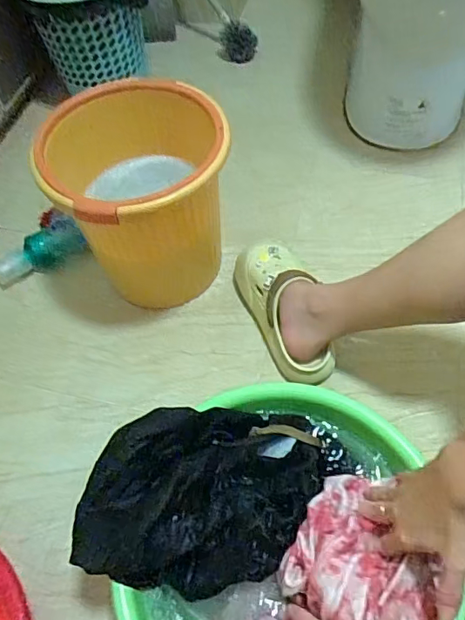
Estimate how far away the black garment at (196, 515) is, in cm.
56.4
